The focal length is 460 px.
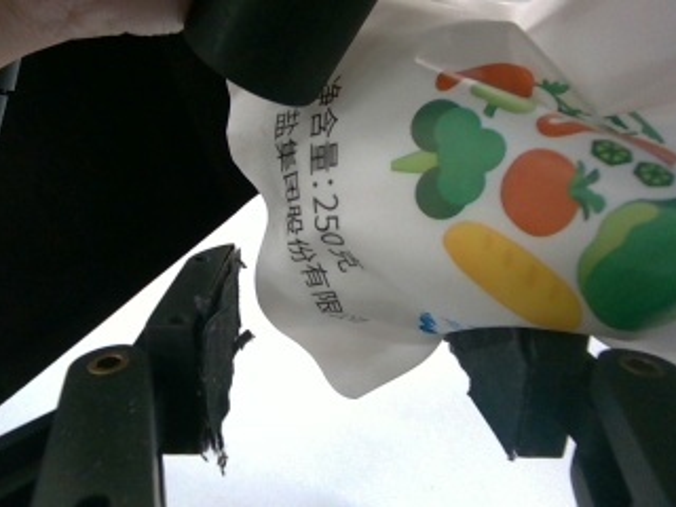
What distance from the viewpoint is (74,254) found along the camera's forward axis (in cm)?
101.0

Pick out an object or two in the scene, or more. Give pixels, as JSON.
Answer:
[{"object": "bag", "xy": [533, 212]}]

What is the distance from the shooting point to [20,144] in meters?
0.920

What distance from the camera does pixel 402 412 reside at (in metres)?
0.232

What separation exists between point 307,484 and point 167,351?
0.168 meters

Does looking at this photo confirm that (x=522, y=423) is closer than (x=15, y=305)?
Yes

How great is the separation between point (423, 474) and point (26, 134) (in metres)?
1.069

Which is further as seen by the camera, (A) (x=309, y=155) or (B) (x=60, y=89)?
(B) (x=60, y=89)

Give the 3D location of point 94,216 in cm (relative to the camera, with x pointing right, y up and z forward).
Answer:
(-56.7, 8.6, 102.4)

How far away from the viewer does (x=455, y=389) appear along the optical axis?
0.768 ft

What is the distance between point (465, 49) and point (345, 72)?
21 millimetres

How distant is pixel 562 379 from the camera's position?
0.244ft

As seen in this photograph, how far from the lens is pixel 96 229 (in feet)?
3.378

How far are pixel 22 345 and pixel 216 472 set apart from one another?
38.22 inches

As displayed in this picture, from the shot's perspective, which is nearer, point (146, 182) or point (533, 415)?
point (533, 415)

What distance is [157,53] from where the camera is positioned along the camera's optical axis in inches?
43.35

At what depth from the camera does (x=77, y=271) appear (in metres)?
1.015

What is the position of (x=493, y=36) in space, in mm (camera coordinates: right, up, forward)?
(26, 36, 78)
